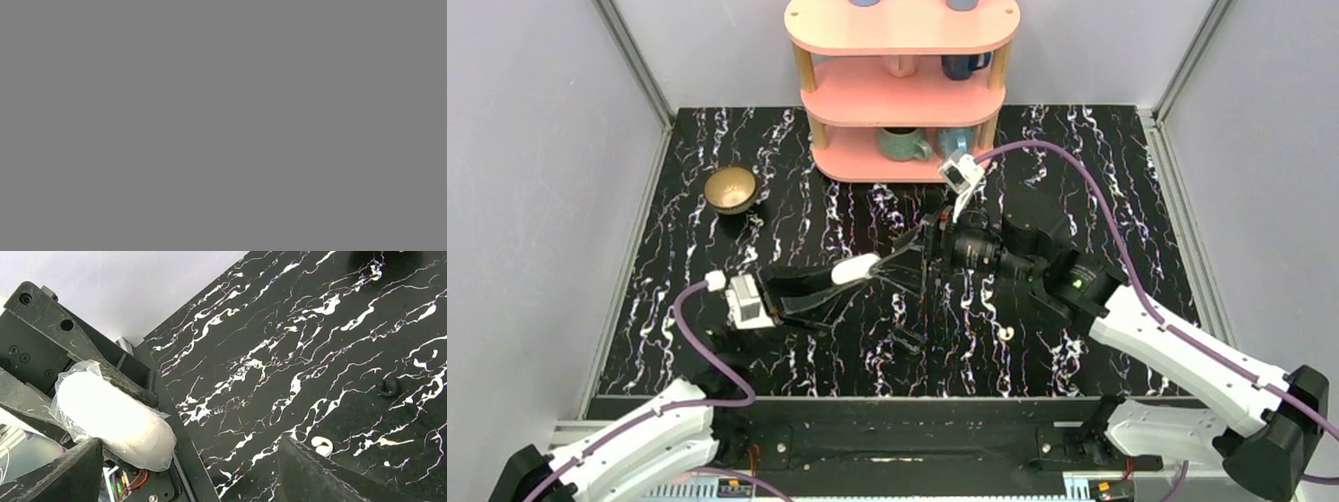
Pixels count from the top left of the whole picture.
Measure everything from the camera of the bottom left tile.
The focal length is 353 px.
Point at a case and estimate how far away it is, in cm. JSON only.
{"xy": [118, 423], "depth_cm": 14.8}
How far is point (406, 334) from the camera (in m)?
0.448
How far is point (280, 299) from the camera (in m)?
0.590
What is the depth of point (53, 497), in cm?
9.6
